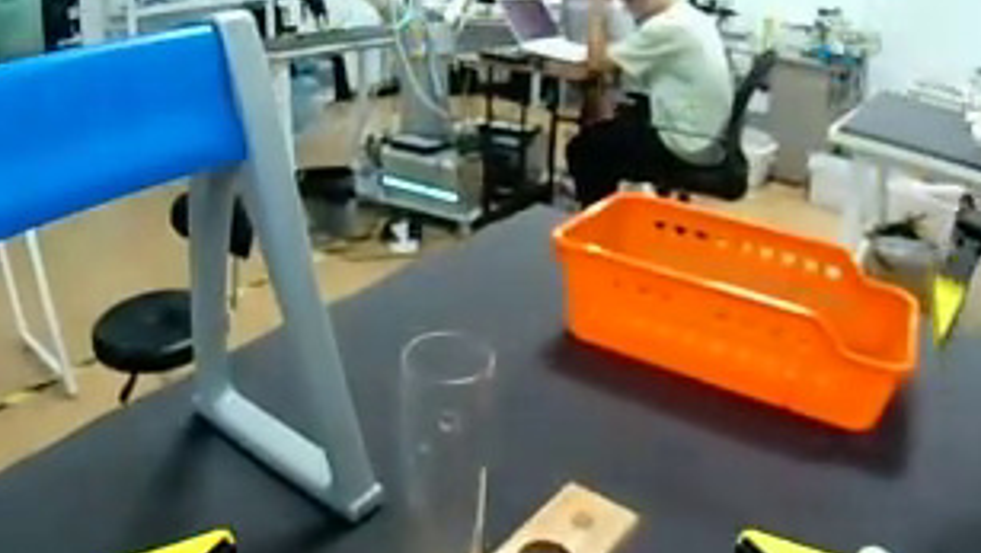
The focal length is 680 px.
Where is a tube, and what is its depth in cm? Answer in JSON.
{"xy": [448, 471], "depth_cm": 14.7}
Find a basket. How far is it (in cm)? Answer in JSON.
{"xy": [720, 314], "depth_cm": 46.0}
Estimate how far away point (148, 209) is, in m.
3.14
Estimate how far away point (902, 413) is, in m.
0.46
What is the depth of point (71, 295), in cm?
228.7
